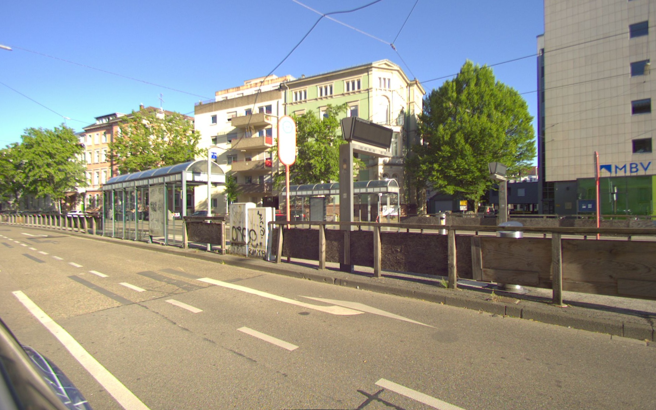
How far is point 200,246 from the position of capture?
12.6 m

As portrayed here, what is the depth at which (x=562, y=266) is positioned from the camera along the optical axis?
4494 mm

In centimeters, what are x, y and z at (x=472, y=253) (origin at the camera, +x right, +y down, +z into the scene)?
(235, 76, 536)

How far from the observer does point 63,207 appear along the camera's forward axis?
6453 cm

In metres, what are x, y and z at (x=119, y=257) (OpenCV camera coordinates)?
(-6.33, 1.62, 10.62)

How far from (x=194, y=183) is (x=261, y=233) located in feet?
22.1

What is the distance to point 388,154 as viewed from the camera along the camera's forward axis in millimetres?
8270

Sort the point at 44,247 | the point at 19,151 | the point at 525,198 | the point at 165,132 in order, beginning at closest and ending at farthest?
the point at 44,247, the point at 165,132, the point at 19,151, the point at 525,198

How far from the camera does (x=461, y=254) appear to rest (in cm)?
549

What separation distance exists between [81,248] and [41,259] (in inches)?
123

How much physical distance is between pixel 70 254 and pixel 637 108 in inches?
1809

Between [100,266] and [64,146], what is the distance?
194 feet

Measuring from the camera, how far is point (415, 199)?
40046mm

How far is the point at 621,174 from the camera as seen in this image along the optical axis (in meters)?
30.0

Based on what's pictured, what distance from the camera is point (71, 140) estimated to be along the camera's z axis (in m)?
56.5

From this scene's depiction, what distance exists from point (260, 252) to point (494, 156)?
31582 mm

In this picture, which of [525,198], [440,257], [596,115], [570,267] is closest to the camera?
[570,267]

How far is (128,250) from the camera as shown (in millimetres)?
12289

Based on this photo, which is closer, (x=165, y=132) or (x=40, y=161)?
(x=165, y=132)

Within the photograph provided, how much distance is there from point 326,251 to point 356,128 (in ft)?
8.62

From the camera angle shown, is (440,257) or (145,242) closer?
(440,257)

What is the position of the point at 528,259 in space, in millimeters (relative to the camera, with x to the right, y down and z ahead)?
(2919, 775, 4851)

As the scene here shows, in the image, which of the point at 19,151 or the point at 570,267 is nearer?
the point at 570,267
